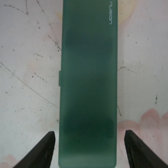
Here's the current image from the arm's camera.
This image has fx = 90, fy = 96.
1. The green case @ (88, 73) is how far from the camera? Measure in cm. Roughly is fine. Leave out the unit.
11
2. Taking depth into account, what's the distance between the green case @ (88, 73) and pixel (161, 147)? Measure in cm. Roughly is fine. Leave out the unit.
15
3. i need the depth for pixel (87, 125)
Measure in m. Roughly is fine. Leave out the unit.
0.11
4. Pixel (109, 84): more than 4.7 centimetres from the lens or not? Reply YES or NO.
YES
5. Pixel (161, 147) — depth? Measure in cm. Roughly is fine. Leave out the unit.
14
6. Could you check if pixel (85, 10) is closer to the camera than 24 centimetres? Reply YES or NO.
YES
